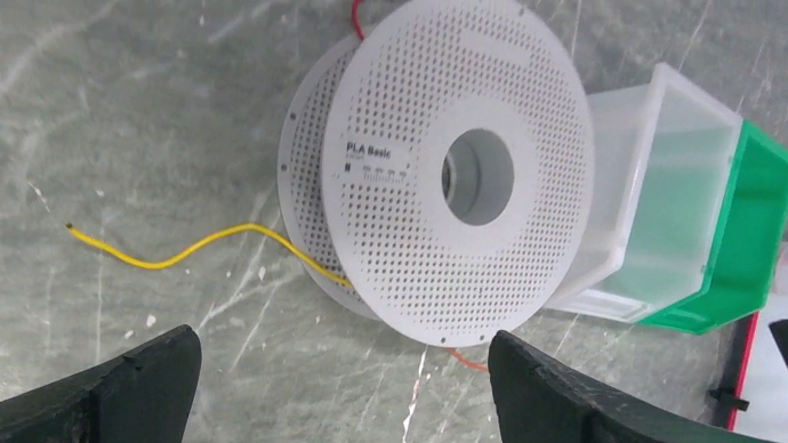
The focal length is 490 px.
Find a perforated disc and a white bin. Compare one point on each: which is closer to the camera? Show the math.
Perforated disc: pixel (473, 160), depth: about 31.9 cm
White bin: pixel (672, 223), depth: about 41.4 cm
Compare the depths: 31.9 < 41.4
Closer to the camera: perforated disc
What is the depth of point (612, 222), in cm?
34.1
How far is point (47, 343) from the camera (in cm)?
24.8
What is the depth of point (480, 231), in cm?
28.8
